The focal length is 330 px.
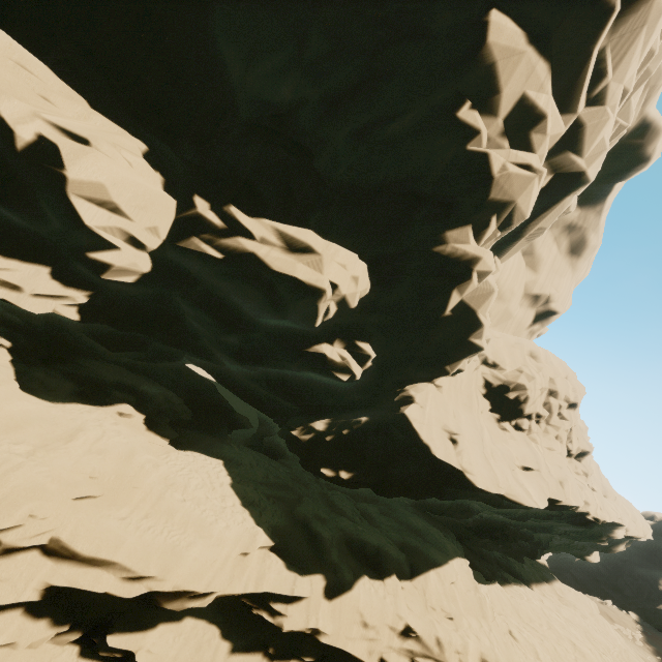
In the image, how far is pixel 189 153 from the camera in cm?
1379

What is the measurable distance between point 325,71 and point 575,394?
20913 mm

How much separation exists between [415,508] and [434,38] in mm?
24466

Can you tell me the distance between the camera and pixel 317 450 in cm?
1506

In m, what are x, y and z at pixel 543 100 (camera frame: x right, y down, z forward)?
(8.61, -9.33, 13.41)

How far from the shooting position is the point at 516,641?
1536 cm

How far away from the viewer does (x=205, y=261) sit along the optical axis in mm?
12328

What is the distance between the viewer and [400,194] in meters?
13.9

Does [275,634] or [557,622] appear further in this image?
[557,622]

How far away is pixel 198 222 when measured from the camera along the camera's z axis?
480 inches

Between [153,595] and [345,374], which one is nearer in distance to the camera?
[153,595]

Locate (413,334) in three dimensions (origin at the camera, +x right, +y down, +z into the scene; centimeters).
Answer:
(411, 18, 1653)

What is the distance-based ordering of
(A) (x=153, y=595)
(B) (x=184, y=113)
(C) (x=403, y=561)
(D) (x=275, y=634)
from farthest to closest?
(C) (x=403, y=561)
(B) (x=184, y=113)
(D) (x=275, y=634)
(A) (x=153, y=595)

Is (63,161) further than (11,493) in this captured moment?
Yes

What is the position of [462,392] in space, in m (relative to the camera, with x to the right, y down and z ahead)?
(7.07, 3.30, 17.75)

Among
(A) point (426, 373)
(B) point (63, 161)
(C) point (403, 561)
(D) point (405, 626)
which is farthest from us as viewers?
(A) point (426, 373)

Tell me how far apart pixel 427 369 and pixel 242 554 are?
11738mm

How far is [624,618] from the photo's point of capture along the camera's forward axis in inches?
1750

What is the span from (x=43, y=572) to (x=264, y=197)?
13.5 meters

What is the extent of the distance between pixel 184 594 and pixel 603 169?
3395cm

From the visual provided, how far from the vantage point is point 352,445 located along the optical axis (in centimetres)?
1472

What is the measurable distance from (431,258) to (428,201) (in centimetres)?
237

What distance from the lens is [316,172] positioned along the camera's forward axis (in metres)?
14.4
